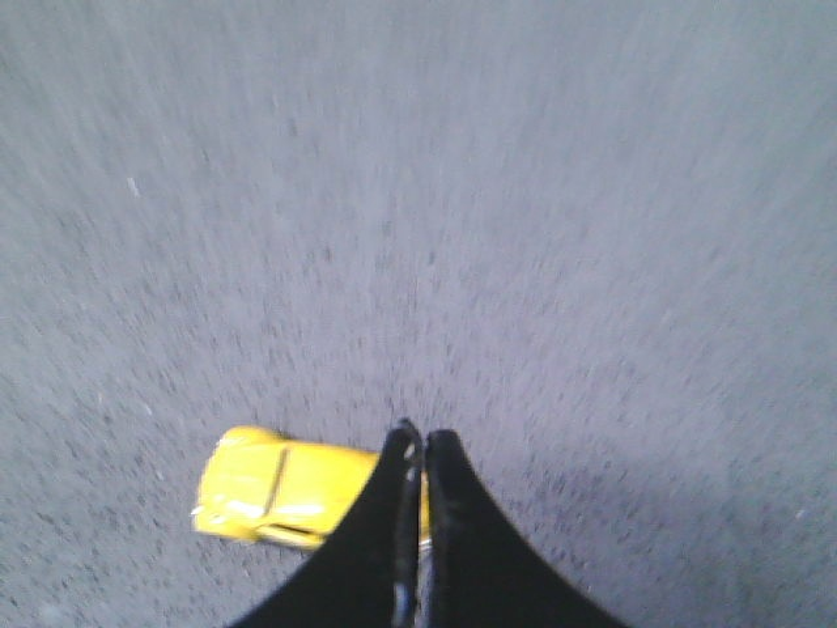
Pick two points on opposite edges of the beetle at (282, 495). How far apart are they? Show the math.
Physical span ≈ 4.5 cm
Edges: (273, 540), (295, 439)
Span in pixels = √((295 − 273)² + (540 − 439)²) = 103 px
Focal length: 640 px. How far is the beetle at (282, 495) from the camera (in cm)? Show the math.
Distance from the camera = focal length × physical span / span in pixels = 640 × 4.5 / 103 = 28.0 cm
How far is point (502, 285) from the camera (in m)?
0.37
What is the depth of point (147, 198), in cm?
37.7
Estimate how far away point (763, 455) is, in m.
0.33
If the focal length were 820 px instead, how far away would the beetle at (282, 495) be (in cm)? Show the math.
Distance from the camera = focal length × physical span / span in pixels = 820 × 4.5 / 103 = 35.8 cm
